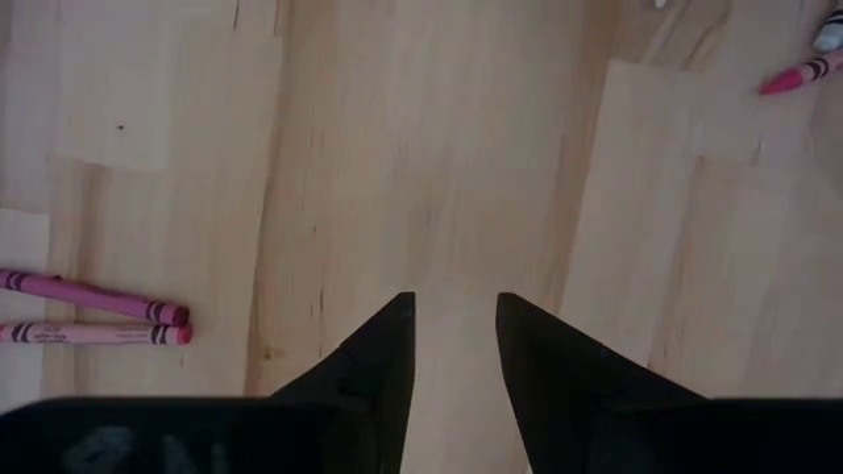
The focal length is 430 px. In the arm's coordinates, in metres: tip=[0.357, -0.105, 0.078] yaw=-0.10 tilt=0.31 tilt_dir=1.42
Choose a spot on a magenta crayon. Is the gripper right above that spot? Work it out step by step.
Magenta crayon: at (165, 314)
Going straight down, the gripper lands at: (445, 276)
Error right in the image ≈ -0.124 m
Error up in the image ≈ -0.015 m
Image right, in the arm's axes = (cos(yaw), sin(yaw)) = (cos(-0.10), sin(-0.10)) = (0.995, -0.100)
Image up, in the arm's axes = (-sin(yaw), cos(yaw)) = (0.100, 0.995)
Move = error right * image right + error up * image up = -0.124 * (0.995, -0.100) + (-0.015) * (0.100, 0.995) = (-0.125, -0.003) m
New position = tip + move = (0.357, -0.105) + (-0.125, -0.003) = (0.232, -0.108) m
Distance to move = sqrt((-0.125)^2 + (-0.003)^2) = 0.125 m
Lined up (within 0.02 m)? 0.125 >= 0.02, so no
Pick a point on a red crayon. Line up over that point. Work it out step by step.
Red crayon: at (823, 65)
Going straight down, the gripper lands at: (445, 276)
Error right in the image ≈ 0.157 m
Error up in the image ≈ 0.088 m
Image right, in the arm's axes = (cos(yaw), sin(yaw)) = (cos(-0.10), sin(-0.10)) = (0.995, -0.100)
Image up, in the arm's axes = (-sin(yaw), cos(yaw)) = (0.100, 0.995)
Move = error right * image right + error up * image up = 0.157 * (0.995, -0.100) + 0.088 * (0.100, 0.995) = (0.165, 0.072) m
New position = tip + move = (0.357, -0.105) + (0.165, 0.072) = (0.522, -0.033) m
Distance to move = sqrt(0.165^2 + 0.072^2) = 0.180 m
Lined up already (within 0.02 m)? 0.180 >= 0.02, so no
